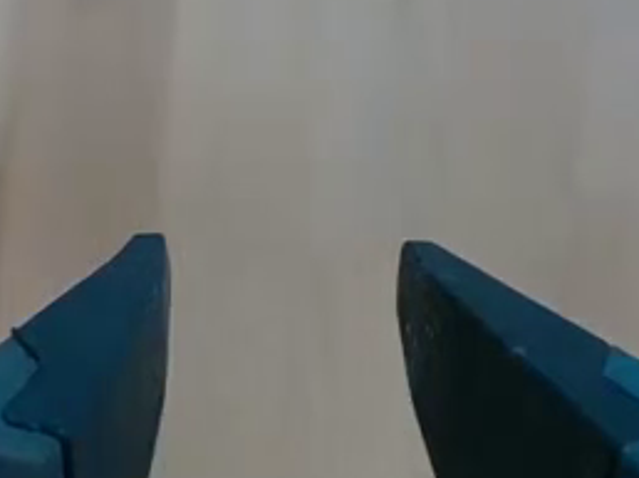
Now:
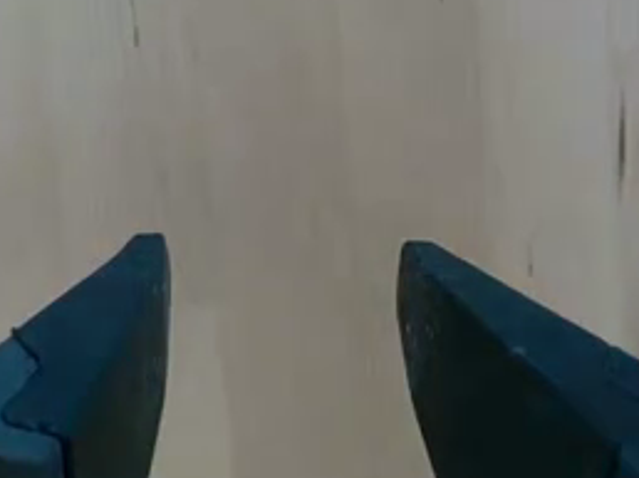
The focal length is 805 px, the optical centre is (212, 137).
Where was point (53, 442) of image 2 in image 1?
on the gripper
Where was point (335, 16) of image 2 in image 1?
[586, 7]
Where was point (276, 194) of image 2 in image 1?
[506, 168]
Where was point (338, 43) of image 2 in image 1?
[585, 34]
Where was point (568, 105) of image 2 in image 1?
out of view
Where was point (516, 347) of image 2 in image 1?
on the gripper
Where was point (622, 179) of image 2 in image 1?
out of view
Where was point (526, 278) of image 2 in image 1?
out of view
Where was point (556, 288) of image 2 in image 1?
out of view
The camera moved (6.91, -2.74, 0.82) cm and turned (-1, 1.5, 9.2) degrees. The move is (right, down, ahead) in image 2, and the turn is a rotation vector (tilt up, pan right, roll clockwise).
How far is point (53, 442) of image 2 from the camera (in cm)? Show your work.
Same point in image 1: it moves with the camera, so can't triangulate
Estimated depth ≈ 5.7 cm
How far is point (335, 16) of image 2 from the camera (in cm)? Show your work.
Same point in image 1: (586, 7)
Lens distortion: small
Without the rotation = (586, 7) rotated by (1, -1.5, -9.2) degrees = (536, -62)
Disparity in x = 536 − 335 = 201 px
Pixels from centre = 536 − 212 = 324 px
Depth = (focal length × move right − pixels from centre × move ahead) ÷ disparity = (805 × 6.91 − 324 × 0.82) ÷ 201 = (5562.55 − 265.68) ÷ 201 = 5296.87 ÷ 201 = 26.4 cm
